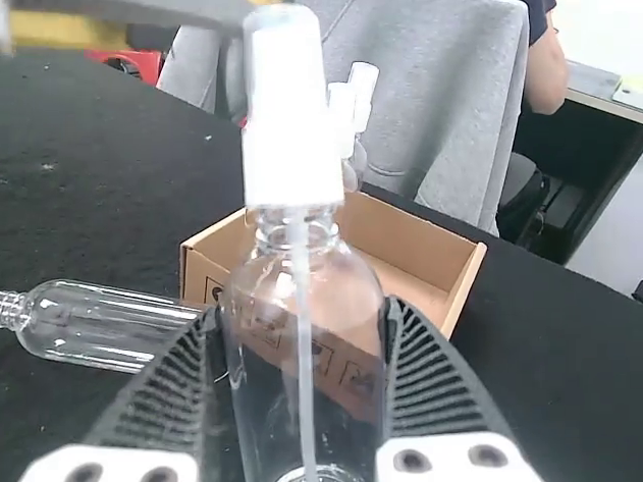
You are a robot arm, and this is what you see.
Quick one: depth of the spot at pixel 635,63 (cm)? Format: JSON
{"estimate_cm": 178.3}
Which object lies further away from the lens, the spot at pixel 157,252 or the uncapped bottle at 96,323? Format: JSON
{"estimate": "spot at pixel 157,252"}
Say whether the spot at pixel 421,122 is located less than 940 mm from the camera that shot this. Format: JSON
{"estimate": true}
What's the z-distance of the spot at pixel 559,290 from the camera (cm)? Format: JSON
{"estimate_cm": 39.9}
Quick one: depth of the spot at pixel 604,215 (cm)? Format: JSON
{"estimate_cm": 166.7}
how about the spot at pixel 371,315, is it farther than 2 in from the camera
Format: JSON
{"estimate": true}
